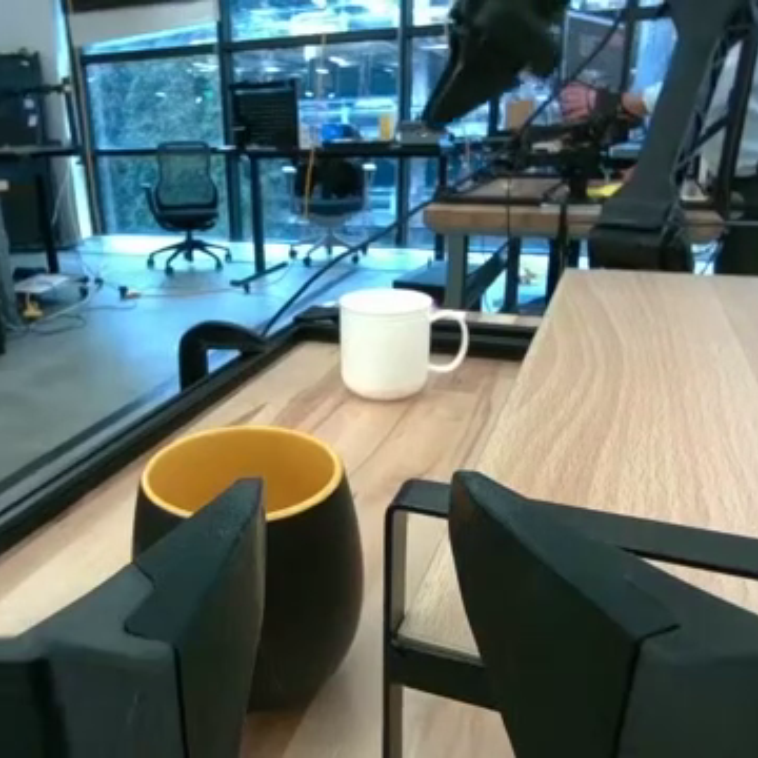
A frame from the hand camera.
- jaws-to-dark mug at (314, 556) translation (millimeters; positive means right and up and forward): [-1, -103, +139]
